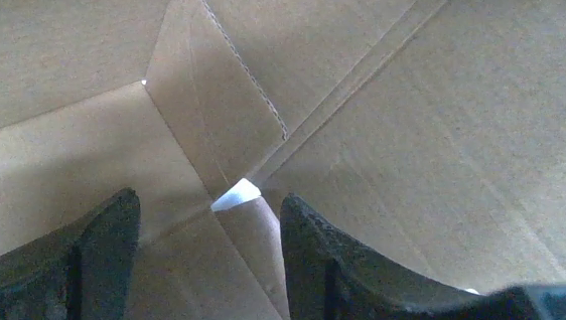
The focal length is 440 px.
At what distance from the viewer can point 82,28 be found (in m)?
0.116

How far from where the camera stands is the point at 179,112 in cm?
15.5

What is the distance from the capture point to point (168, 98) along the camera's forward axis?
0.515 feet

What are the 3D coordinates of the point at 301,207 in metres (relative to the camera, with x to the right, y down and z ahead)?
(0.005, 0.014, 0.127)

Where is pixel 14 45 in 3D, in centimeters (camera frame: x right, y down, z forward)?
(-7.1, -3.0, 10.5)

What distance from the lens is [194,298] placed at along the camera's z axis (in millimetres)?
138

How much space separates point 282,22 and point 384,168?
45mm

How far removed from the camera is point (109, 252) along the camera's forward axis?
10.7 cm

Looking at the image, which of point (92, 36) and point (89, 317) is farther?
point (92, 36)

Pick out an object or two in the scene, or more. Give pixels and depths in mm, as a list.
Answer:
- box [223,107]: 139 mm

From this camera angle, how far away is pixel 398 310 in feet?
0.172

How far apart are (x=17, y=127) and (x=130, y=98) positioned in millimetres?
41

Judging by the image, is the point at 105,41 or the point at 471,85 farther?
the point at 105,41

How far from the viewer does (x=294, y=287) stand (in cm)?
12.1

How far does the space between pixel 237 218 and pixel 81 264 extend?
2.82 inches

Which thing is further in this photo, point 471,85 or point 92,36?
point 92,36

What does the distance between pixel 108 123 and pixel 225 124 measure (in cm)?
4.3

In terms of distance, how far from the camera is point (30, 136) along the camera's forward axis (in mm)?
133
